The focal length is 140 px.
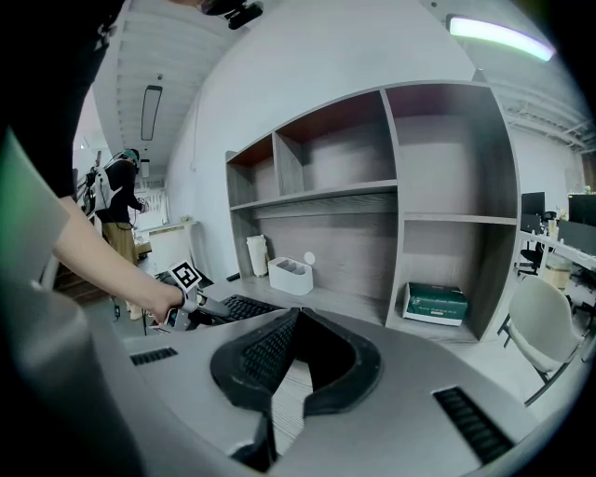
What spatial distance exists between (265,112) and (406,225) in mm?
743

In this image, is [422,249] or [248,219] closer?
[422,249]

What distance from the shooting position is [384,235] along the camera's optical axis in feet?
1.199

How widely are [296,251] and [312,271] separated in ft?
0.341

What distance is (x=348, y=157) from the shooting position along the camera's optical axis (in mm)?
378

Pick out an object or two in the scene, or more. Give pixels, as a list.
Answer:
- chair [539, 326]
- green box [437, 304]

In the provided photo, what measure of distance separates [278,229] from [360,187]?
407 mm

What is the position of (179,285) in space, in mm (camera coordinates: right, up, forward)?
(-251, -99, 231)

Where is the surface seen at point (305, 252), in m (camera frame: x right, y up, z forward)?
(0.023, -0.059, 0.543)

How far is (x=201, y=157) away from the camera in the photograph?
1050 mm

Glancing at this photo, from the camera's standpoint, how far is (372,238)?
15.28 inches

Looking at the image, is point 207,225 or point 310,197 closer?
point 310,197

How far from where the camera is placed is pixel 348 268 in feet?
1.475

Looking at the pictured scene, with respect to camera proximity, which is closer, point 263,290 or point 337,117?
point 337,117

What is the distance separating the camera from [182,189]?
163.3 centimetres

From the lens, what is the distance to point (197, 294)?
0.874 feet

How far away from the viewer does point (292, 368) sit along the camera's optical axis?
0.714ft

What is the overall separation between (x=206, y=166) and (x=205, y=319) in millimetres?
1211
